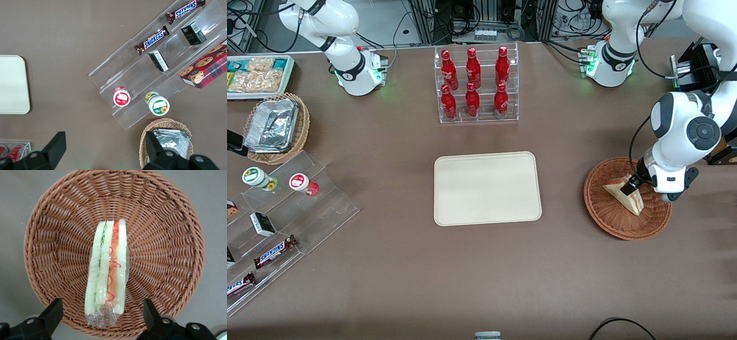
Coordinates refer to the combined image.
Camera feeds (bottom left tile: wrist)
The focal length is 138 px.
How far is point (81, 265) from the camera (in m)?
0.27
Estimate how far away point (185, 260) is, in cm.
23.1
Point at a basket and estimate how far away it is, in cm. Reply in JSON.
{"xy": [170, 241], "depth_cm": 25.4}
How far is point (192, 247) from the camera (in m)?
0.22
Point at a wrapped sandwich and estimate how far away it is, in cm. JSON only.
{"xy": [107, 272], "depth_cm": 17.8}
